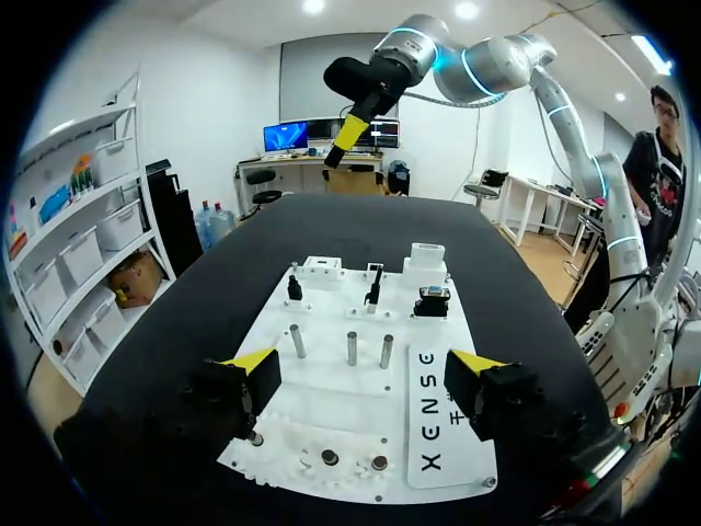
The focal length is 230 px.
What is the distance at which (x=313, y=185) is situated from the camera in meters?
2.864

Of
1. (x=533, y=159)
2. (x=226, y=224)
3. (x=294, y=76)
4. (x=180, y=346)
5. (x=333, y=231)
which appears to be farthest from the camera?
(x=294, y=76)

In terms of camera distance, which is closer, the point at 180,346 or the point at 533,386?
the point at 533,386

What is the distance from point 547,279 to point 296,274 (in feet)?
7.572

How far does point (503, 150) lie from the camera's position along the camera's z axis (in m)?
2.158

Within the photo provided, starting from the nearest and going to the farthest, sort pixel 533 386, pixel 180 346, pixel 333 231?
pixel 533 386
pixel 180 346
pixel 333 231

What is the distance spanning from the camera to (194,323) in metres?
0.243

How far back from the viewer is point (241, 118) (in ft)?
6.678

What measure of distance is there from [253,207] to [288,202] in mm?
2255

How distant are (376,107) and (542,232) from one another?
3.680 meters

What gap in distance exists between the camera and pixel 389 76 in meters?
0.241

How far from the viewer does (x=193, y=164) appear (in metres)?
1.608

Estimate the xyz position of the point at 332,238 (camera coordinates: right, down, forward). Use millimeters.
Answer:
(-59, -61, 469)

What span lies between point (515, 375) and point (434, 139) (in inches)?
120.72

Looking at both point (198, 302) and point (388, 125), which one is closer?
point (198, 302)

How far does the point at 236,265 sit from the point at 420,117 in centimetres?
293.1

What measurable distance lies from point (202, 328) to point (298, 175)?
2.953m

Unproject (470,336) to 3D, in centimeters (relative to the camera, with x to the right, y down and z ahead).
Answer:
(12.6, 8.0, 23.7)

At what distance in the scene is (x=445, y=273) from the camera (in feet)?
0.991

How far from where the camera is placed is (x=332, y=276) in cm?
32.4

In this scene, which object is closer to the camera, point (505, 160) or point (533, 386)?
point (533, 386)

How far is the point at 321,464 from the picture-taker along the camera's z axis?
119 millimetres

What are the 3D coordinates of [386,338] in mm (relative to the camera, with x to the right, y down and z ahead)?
(21, 59, 188)
